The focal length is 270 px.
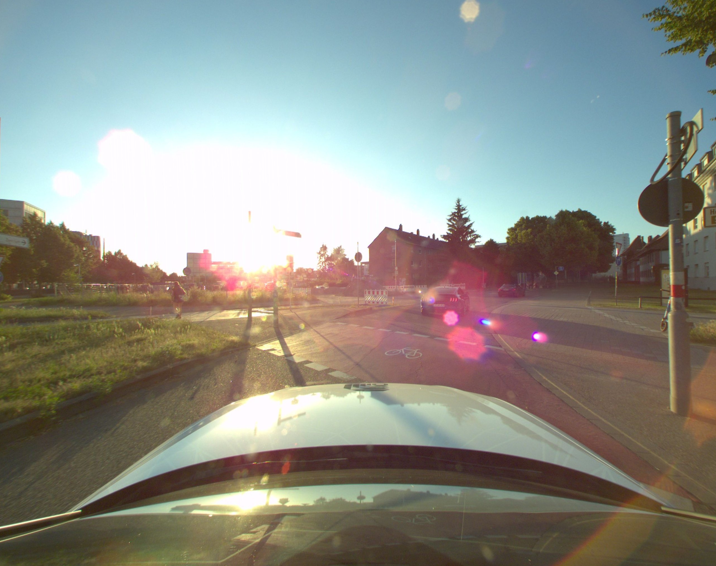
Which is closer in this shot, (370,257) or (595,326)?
(595,326)

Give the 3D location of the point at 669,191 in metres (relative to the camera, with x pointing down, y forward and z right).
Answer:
(-1.08, 3.19, 3.75)

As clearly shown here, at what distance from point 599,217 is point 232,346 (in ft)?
250

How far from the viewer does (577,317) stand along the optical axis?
1112 cm

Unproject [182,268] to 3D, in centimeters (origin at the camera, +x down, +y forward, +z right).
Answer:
(-103, 1987, -1268)

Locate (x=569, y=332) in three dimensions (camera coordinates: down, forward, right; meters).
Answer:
(1.47, 8.09, 6.39)

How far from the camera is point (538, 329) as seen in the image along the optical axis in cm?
871

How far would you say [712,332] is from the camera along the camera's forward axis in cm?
665

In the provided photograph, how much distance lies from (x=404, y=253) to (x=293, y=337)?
47.8 metres

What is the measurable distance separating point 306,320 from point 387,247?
154 ft

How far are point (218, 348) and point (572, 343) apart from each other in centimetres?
840

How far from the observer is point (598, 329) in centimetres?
834

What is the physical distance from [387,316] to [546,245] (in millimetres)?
37086

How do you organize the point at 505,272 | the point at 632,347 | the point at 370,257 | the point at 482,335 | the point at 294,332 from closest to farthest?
the point at 632,347, the point at 482,335, the point at 294,332, the point at 370,257, the point at 505,272

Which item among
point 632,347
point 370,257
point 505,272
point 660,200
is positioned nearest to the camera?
point 660,200

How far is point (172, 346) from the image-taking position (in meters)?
5.29

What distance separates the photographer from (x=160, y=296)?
24.9 meters

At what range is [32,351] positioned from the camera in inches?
208

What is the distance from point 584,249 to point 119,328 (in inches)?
1776

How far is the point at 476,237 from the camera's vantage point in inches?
2101

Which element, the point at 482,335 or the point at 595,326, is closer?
the point at 482,335

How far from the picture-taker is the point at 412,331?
8604mm
